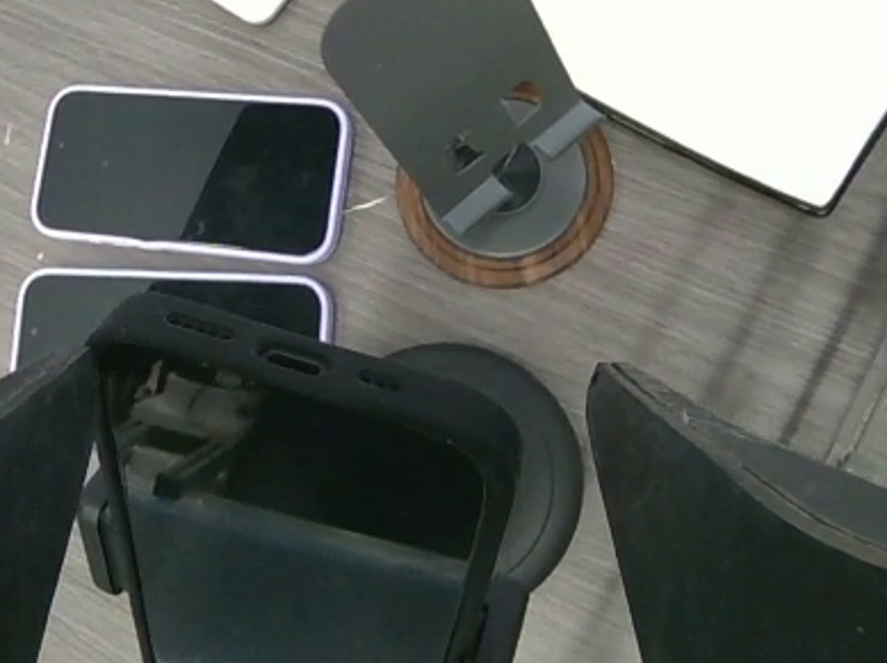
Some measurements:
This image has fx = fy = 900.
Suppose someone rolled the wooden disc directly at the phone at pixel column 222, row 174. Would it head toward the left or right of the photo?
Answer:
left
Suppose the phone and the wooden disc swapped spots. In the image, which side of the wooden disc would the phone then be on: right or left?
Answer:
right
